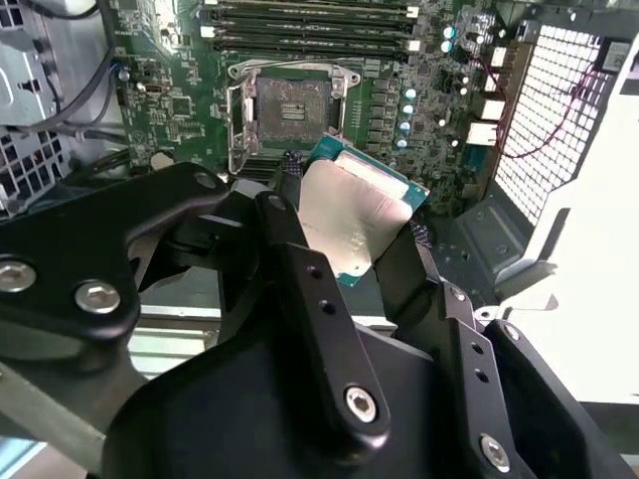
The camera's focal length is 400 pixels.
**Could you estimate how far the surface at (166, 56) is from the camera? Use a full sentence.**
In camera coordinates, the surface at (166, 56) has a depth of 30.5 cm.

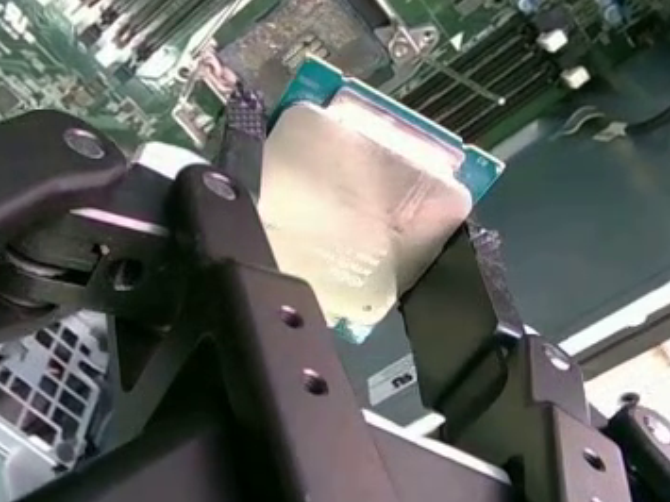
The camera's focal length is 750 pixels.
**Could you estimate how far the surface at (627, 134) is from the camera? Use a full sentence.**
In camera coordinates, the surface at (627, 134) has a depth of 30.7 cm.

